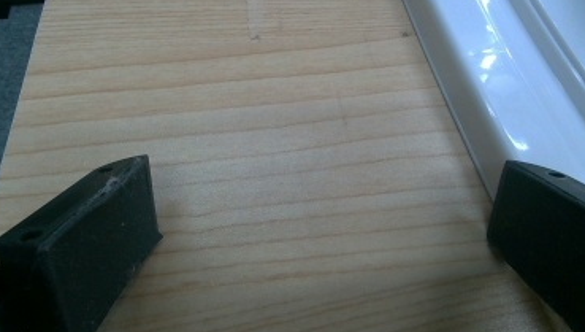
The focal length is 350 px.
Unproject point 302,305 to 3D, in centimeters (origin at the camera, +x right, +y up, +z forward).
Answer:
(0.2, -3.7, 9.2)

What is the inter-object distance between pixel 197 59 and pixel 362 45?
0.061 m

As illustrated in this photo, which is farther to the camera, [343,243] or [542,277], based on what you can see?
[343,243]

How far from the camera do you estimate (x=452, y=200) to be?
0.342 feet

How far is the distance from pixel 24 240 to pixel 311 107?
86 mm

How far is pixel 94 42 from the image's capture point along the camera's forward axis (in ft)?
0.415

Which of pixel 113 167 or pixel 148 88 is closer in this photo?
pixel 113 167

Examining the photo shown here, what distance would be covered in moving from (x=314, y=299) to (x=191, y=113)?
70 millimetres

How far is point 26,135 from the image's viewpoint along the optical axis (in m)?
0.110

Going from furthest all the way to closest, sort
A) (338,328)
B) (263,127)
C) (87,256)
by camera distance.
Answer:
(263,127), (338,328), (87,256)

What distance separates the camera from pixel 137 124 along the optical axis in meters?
0.113

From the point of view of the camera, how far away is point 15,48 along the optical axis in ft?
3.033

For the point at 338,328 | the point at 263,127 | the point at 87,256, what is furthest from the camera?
the point at 263,127

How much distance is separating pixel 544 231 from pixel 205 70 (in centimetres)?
10.9

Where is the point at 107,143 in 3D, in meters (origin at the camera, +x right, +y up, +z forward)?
(-0.060, 0.007, 0.110)

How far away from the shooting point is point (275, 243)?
0.323ft

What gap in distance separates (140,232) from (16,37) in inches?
46.95

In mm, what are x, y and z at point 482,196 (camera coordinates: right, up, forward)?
(58, -9, 105)

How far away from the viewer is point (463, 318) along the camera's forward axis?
91mm

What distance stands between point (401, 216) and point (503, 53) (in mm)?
74

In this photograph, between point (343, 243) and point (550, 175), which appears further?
point (343, 243)

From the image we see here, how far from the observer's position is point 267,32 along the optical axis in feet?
0.426

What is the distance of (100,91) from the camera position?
11.8 centimetres
